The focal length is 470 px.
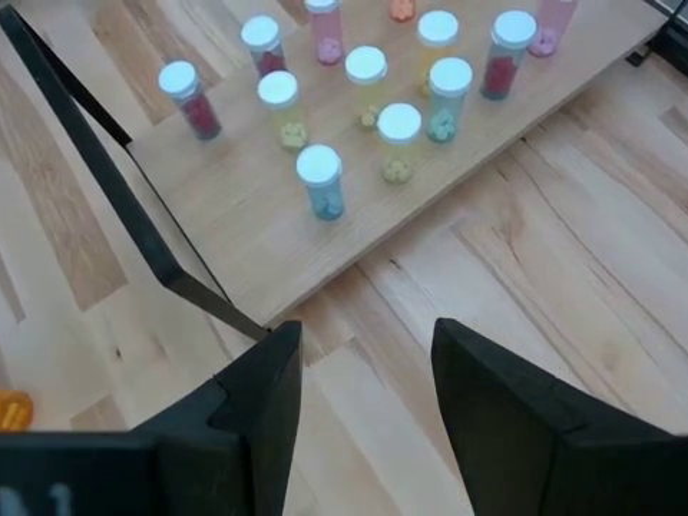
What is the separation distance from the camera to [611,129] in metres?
0.40

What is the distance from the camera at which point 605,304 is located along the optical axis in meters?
0.35

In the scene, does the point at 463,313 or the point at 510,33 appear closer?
the point at 510,33

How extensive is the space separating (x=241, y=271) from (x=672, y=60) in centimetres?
41.0

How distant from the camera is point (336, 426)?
335mm

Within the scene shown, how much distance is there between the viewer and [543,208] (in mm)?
379

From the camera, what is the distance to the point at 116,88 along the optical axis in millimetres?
458

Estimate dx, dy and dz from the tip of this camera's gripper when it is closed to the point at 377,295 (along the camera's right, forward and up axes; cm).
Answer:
(1.9, 25.7, -1.1)

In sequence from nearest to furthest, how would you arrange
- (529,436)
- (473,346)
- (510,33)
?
1. (529,436)
2. (473,346)
3. (510,33)

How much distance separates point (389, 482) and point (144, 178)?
12.96 inches

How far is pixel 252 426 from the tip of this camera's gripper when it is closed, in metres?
0.05

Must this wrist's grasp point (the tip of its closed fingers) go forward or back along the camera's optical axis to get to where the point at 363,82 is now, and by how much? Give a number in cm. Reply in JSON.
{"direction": "forward", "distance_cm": 20.1}

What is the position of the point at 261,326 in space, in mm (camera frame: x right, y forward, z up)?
(-59, 329, -48)

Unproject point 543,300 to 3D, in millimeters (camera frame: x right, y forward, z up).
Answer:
(150, 355, -32)

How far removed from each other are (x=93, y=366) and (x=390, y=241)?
0.26 metres

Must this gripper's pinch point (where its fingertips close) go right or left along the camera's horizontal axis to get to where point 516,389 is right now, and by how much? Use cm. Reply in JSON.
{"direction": "right", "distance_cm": 1.9}

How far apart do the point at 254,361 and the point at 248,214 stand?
278mm

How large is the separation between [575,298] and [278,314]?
0.726 ft

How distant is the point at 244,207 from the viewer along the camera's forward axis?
1.149 feet

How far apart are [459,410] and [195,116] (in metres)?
0.32

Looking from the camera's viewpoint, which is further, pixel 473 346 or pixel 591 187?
pixel 591 187

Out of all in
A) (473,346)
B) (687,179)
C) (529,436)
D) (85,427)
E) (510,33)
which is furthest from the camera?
(687,179)

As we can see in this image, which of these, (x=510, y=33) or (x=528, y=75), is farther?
(x=528, y=75)

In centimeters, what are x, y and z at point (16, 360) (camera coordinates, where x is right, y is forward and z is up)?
(-27.1, 37.1, -8.5)

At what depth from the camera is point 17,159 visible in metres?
0.44

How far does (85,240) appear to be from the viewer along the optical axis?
403mm

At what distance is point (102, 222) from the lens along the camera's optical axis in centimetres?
40.7
